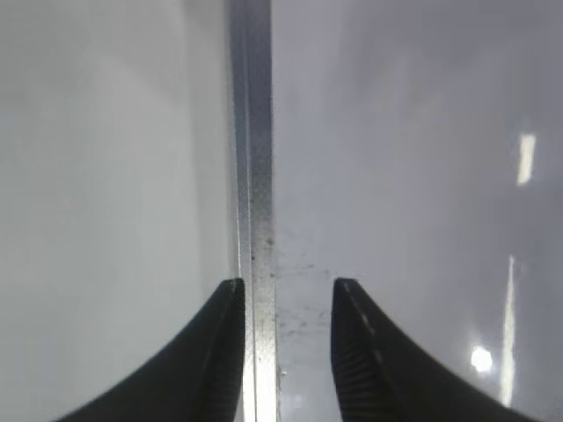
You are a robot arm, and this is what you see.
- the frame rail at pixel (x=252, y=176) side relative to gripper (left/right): left
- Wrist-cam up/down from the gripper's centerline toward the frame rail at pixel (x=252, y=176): up
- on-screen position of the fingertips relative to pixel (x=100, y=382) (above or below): above
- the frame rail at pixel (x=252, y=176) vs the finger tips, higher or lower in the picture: higher
